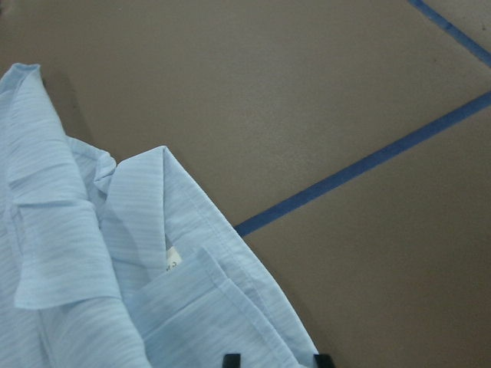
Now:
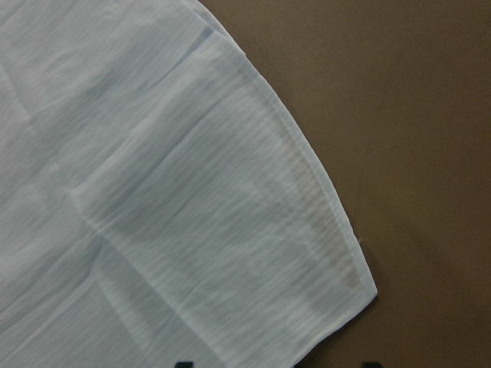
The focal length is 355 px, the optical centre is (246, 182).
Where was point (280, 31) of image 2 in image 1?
[371, 347]
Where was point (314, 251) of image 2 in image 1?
out of view
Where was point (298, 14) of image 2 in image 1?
[393, 327]
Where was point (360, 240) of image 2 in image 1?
out of view
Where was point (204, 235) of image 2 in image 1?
out of view
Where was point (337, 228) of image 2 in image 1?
out of view
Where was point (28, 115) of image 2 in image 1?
out of view
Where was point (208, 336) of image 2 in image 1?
out of view
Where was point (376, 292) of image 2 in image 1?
out of view
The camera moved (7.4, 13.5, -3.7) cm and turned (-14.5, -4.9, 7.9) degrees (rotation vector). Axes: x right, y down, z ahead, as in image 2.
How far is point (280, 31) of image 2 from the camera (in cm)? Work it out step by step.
Match in image 1: (371, 347)
Lens distortion: small
Corrected for the turn = (371, 347) rotated by (14.5, 4.9, -7.9) degrees = (410, 232)
Parallax in y = 232 - 31 = 201 px
Pixels from centre = 232 - 182 = 50 px
Depth = (focal length · move down - pixels from centre · move ahead) / parallax = (355 · 13.5 - 50 · (-3.7)) / 201 = (4792.5 - (-185)) / 201 = 4977.5 / 201 = 24.8 cm
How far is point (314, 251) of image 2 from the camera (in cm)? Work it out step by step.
Match in image 1: out of view, so can't triangulate
Depth by eye ≈ 21.1 cm
